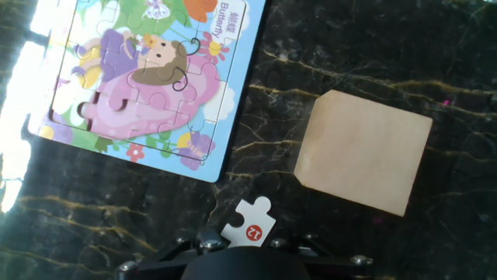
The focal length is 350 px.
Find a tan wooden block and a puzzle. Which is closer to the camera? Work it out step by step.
Tan wooden block: pixel (365, 142), depth ≈ 20.0 cm
Puzzle: pixel (145, 65), depth ≈ 26.0 cm
Compare the depths: 20.0 < 26.0
Answer: tan wooden block
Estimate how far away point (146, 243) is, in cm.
26.5
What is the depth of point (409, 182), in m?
0.199
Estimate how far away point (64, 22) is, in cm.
26.3
